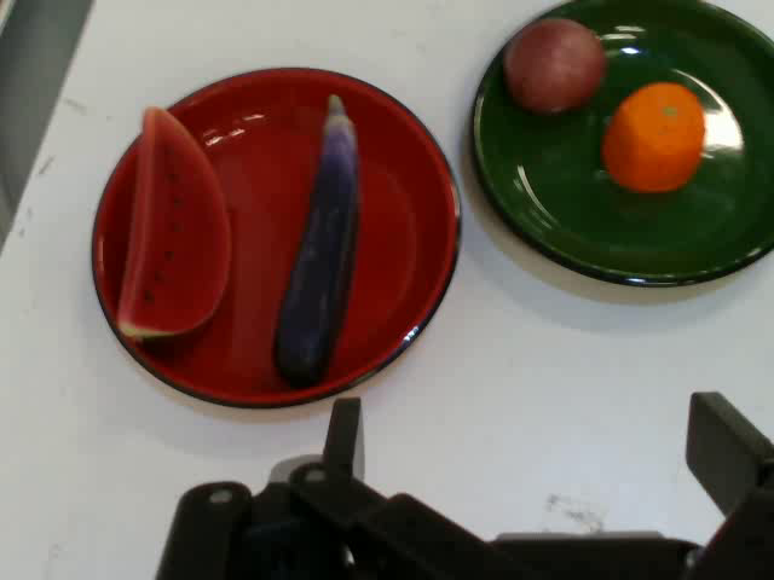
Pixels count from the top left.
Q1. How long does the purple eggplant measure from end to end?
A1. around 6.9 inches

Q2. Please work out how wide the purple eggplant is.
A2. around 1.4 inches

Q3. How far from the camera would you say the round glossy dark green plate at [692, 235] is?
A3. around 18.8 inches

